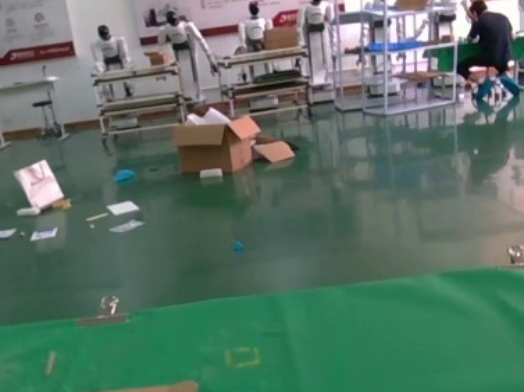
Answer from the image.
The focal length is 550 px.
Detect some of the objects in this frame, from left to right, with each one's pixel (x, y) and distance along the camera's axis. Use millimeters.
1. white paper bag: [38, 181]; 3819 mm
2. humanoid robot: [110, 53]; 6730 mm
3. humanoid robot: [184, 36]; 6674 mm
4. open cardboard box: [227, 148]; 4159 mm
5. humanoid robot: [252, 31]; 6775 mm

